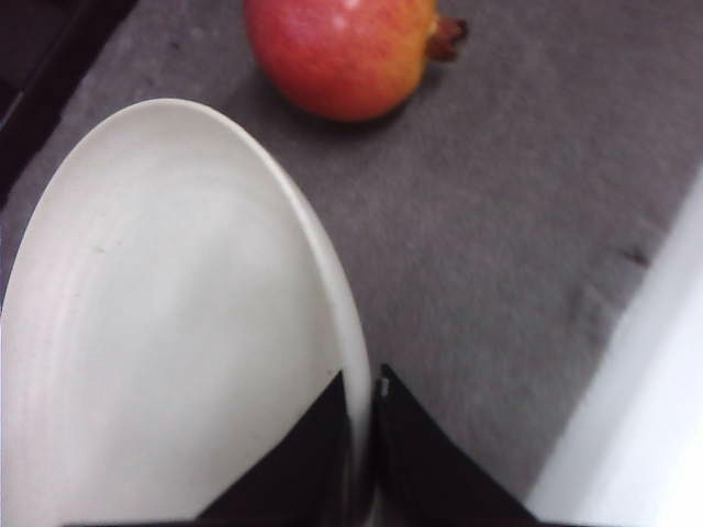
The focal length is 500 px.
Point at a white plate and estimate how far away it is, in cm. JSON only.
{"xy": [179, 317], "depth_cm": 18.9}
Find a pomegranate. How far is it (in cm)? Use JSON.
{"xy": [347, 59], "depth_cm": 18.4}
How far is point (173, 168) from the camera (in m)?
0.185
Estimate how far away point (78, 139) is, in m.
0.275
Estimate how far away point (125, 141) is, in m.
0.187
